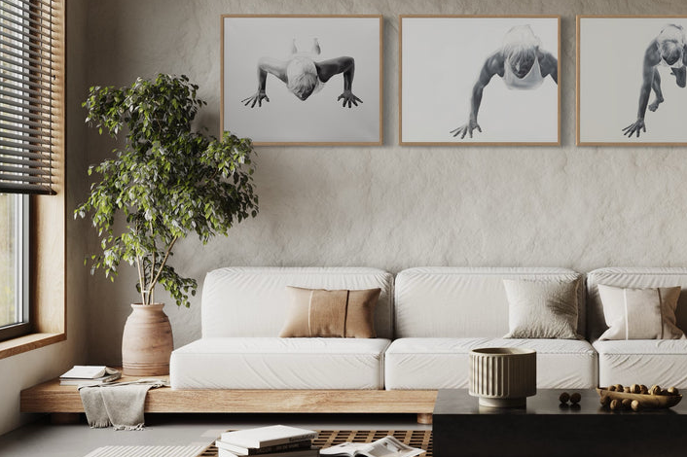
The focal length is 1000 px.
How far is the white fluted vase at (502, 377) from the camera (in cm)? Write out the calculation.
Opposite edges: (469, 377), (536, 377)
Actual size: about 24.3 cm
Size in pixels = 536 - 469 = 67 px
Depth = focal length * actual size / size in pixels = 1000 * 24.3 / 67 = 362.7 cm
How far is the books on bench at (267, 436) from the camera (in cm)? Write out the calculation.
Opposite edges: (220, 442), (313, 431)
Actual size: about 35.0 cm
Size in pixels = sqrt((313 - 220)^2 + (442 - 431)^2) = 94 px
Depth = focal length * actual size / size in pixels = 1000 * 35.0 / 94 = 372.3 cm
